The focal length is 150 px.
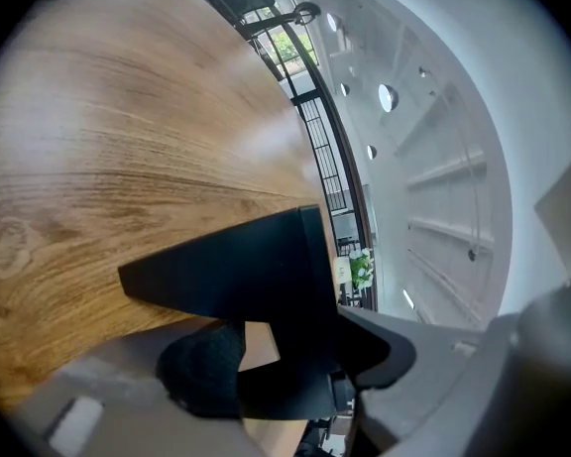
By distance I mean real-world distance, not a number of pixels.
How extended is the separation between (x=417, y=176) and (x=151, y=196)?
5717 millimetres

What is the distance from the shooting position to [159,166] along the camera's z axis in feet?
0.282

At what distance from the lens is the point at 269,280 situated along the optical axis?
80mm

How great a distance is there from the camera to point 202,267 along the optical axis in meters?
0.081

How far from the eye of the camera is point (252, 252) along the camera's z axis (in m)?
0.080

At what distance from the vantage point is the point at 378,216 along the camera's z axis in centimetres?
538.7

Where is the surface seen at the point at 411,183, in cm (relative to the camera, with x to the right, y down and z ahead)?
(421.1, -151.6, 405.4)

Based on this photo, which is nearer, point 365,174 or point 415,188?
point 415,188

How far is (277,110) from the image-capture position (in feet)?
1.216

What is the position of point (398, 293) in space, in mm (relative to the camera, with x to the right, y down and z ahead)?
(4986, 2867, 5397)

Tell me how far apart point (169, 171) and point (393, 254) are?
6984mm

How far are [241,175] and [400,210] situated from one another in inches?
250.17

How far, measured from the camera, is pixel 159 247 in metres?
0.080

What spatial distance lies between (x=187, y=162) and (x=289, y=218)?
0.343ft

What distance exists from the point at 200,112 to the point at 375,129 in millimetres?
6458

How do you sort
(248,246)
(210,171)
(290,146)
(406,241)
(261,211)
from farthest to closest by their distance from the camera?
(406,241) → (290,146) → (261,211) → (210,171) → (248,246)

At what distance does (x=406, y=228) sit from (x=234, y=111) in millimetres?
6543

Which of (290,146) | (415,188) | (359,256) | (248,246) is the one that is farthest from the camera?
(415,188)

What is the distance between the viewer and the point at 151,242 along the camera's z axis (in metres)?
0.076

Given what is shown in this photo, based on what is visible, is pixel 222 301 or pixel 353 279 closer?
pixel 222 301

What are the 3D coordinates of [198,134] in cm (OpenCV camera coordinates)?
(-8.5, -9.4, 12.2)

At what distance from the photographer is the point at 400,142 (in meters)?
3.771
